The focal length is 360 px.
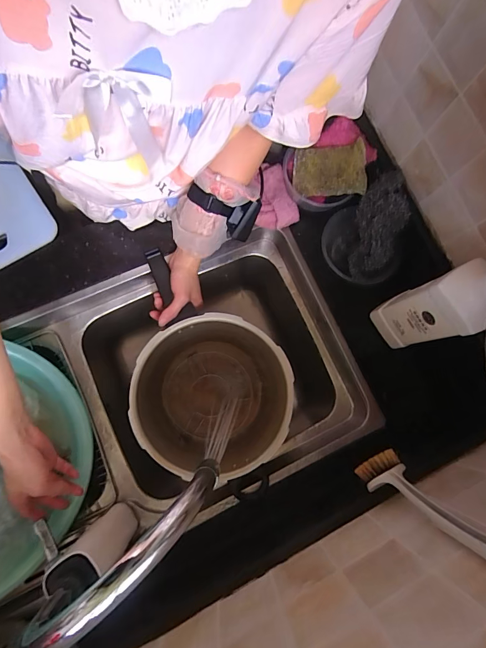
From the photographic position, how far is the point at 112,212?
0.576 m

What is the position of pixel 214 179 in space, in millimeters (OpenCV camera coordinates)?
(-38, -197, 485)

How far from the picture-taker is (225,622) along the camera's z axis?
408mm

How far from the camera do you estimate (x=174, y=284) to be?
0.573 m

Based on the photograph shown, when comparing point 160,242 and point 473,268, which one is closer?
point 473,268

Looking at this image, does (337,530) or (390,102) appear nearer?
(337,530)

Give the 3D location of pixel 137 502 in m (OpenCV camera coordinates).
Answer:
(-0.175, 0.296, 0.588)

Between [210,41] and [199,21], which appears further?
[210,41]

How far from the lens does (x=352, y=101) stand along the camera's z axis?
0.385 m

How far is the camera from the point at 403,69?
48.8 centimetres

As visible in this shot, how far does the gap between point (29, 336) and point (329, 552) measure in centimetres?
56.8

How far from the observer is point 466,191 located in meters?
0.484

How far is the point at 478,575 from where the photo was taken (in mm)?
314

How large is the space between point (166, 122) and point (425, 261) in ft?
1.518

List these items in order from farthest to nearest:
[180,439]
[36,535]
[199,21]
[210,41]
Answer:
1. [180,439]
2. [36,535]
3. [210,41]
4. [199,21]

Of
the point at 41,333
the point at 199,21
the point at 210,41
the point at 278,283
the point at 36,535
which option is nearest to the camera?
the point at 199,21

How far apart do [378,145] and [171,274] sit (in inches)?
15.93

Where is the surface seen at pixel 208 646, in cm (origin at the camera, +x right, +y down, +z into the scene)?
(-3.7, 34.8, 38.4)

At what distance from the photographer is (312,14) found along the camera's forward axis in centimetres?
23.7

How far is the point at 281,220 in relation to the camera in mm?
630

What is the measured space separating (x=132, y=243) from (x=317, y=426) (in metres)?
0.459

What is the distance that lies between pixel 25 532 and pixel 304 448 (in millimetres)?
440

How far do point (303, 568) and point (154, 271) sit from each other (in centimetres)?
48.1
